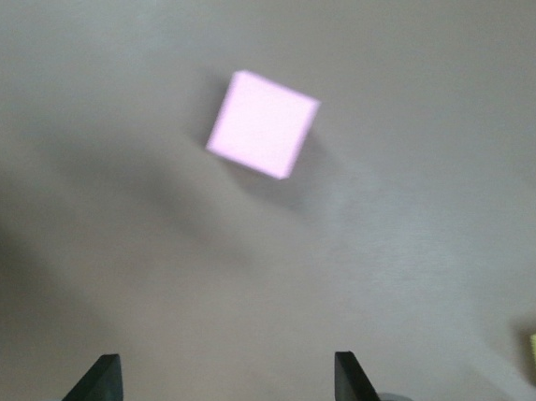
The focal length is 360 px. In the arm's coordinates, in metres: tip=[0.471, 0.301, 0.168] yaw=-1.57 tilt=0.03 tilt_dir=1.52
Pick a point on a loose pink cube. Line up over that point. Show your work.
Loose pink cube: at (264, 123)
Where the gripper would land: (244, 269)
Gap right in the picture ~ 0.017 m
Gap up in the picture ~ 0.121 m
Picture right, in the arm's axes = (cos(yaw), sin(yaw)) = (cos(-1.57), sin(-1.57)) = (0.001, -1.000)
Picture up, in the arm's axes = (-sin(yaw), cos(yaw)) = (1.000, 0.001)
Move = gap right * picture right + gap up * picture up = 0.017 * (0.001, -1.000) + 0.121 * (1.000, 0.001) = (0.121, -0.017) m
New position = tip + move = (0.471, 0.301) + (0.121, -0.017) = (0.592, 0.284) m
Distance to move = sqrt(0.121**2 + (-0.017)**2) = 0.122 m
Lined up before the move (within 0.02 m)? 0.122 >= 0.02, so no
